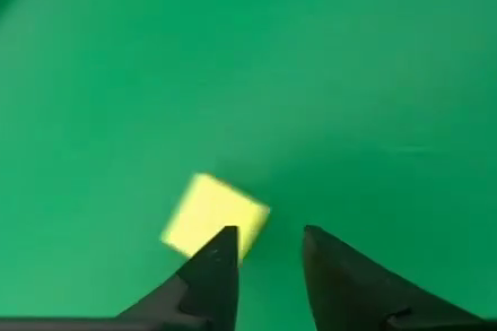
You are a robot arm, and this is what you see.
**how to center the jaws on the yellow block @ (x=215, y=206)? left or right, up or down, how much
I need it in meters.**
left: 0.018 metres / up: 0.004 metres

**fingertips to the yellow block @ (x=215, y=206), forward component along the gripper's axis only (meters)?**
around 0.022 metres

